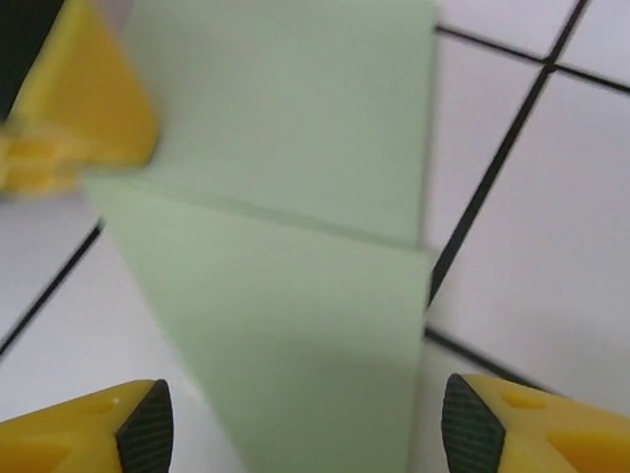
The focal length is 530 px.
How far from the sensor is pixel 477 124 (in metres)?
0.17

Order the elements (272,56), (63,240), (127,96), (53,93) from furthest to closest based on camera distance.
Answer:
(272,56), (63,240), (127,96), (53,93)

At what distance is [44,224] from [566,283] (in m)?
0.16

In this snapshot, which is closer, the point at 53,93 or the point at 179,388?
the point at 53,93

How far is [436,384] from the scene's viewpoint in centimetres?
13.8

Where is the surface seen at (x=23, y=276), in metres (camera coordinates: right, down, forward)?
(-0.093, 0.013, 0.164)

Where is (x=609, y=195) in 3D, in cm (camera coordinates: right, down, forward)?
(8.5, -1.2, 15.3)

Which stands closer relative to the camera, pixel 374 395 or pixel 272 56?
pixel 374 395

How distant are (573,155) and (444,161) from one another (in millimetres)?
38

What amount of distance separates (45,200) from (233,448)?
0.342ft

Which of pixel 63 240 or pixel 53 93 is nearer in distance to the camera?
pixel 53 93

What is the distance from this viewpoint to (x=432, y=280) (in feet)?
0.49

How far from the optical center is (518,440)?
0.226 feet

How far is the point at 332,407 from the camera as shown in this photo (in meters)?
0.14

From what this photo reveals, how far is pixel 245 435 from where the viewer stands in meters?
0.14

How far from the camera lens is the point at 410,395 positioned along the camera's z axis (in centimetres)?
13.6

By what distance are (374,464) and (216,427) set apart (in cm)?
4.2

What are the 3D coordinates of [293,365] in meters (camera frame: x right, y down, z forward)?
(-0.006, 0.034, 0.142)

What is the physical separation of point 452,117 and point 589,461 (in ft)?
0.39

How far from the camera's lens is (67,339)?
154mm

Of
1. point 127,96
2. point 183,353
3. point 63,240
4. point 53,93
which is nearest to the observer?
point 53,93

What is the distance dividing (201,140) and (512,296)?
0.11m

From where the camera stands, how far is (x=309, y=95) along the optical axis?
18.0 centimetres
